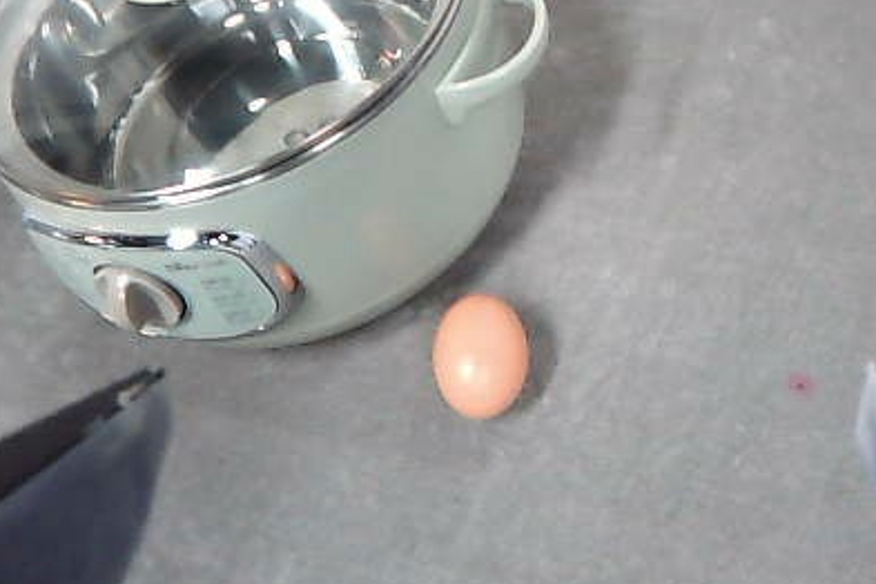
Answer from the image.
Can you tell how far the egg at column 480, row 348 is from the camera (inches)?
17.2 inches.
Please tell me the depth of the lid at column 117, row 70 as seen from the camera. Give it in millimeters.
524 millimeters.
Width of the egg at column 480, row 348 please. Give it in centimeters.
4.2 centimeters.
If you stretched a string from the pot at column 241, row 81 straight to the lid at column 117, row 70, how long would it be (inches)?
2.6 inches.
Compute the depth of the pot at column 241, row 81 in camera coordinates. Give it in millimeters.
564 millimeters.
